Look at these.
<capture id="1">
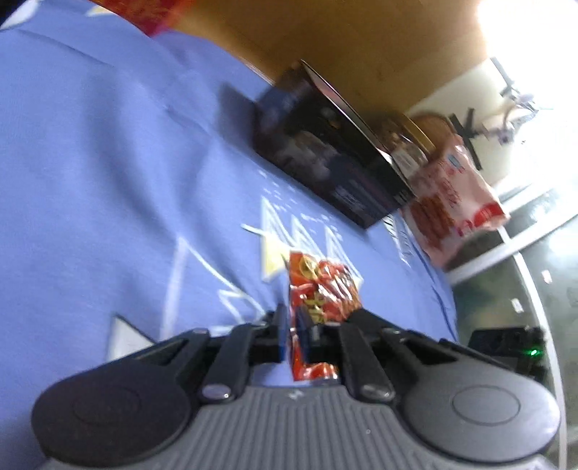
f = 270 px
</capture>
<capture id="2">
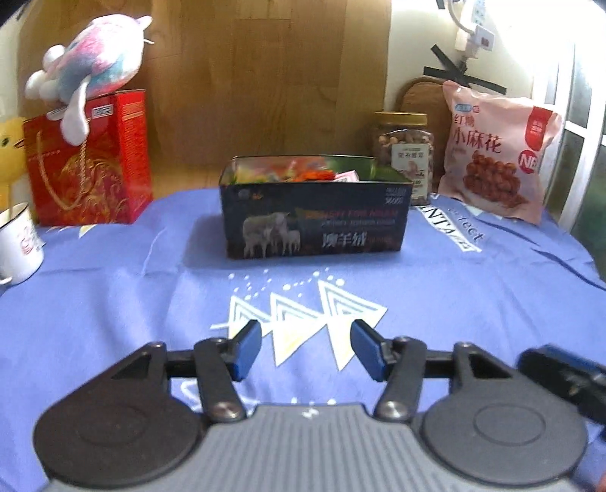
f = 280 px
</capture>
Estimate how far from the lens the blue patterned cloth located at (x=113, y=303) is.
Its depth is about 21.4 cm.
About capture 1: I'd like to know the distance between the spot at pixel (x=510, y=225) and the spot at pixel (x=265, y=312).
Approximately 80.6 cm.
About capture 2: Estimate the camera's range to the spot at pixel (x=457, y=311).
It's about 23.5 cm away.
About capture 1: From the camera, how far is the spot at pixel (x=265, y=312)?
Close to 15.1 cm.
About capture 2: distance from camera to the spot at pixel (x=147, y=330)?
19.8 cm, roughly.
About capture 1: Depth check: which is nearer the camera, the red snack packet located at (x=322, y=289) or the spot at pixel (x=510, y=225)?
The red snack packet located at (x=322, y=289), by the look of it.
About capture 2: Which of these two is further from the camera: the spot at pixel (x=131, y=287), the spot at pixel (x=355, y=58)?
The spot at pixel (x=355, y=58), I'd say.
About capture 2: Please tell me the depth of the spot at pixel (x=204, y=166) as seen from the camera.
Approximately 44.9 cm.
